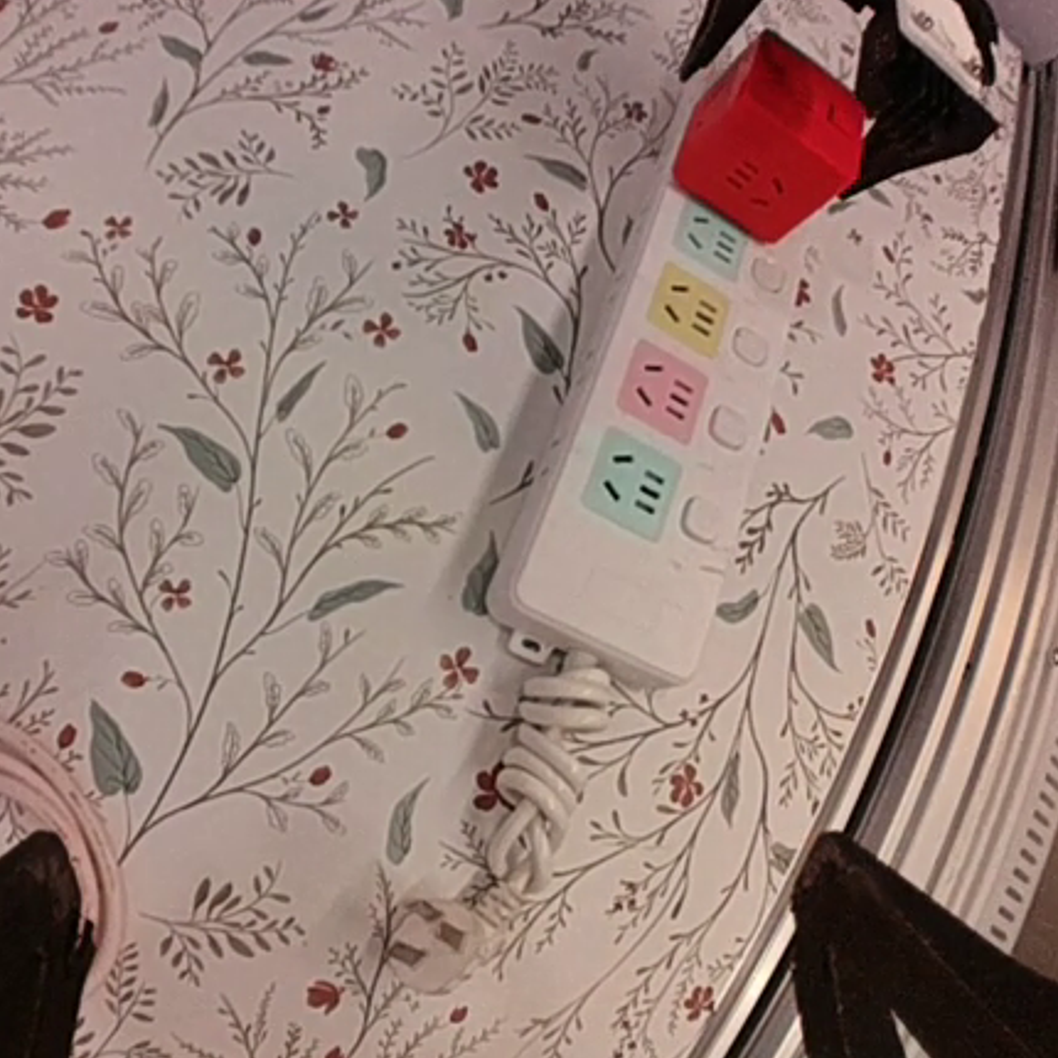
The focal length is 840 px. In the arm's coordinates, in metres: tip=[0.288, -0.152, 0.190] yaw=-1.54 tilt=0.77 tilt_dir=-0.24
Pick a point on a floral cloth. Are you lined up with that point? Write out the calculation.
Floral cloth: pixel (161, 234)
Where the gripper would land, going straight down: (297, 778)
Error right in the picture: about -0.065 m
Error up in the picture: about 0.203 m
Picture right, in the arm's axes = (cos(yaw), sin(yaw)) = (cos(-1.54), sin(-1.54)) = (0.031, -1.000)
Picture up, in the arm's axes = (-sin(yaw), cos(yaw)) = (1.000, 0.031)
Move = error right * picture right + error up * picture up = -0.065 * (0.031, -1.000) + 0.203 * (1.000, 0.031) = (0.201, 0.071) m
Target = tip + move = (0.288, -0.152) + (0.201, 0.071) = (0.489, -0.081) m
Length of the move = sqrt(0.201^2 + 0.071^2) = 0.213 m
Lined up (within 0.02 m)? 0.213 >= 0.02, so no
